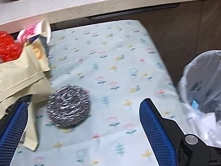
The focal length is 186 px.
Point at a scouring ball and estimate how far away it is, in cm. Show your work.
Location: (68, 106)
Edge pixels: (46, 106), (90, 106)
Apparent span = 90 - 46 = 44 px
True span ~ 7.2 cm
Depth = focal length * true span / apparent span = 186 * 7.2 / 44 = 30.4 cm
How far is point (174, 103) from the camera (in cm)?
28.0
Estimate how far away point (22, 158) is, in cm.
25.8
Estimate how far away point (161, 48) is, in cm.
63.6
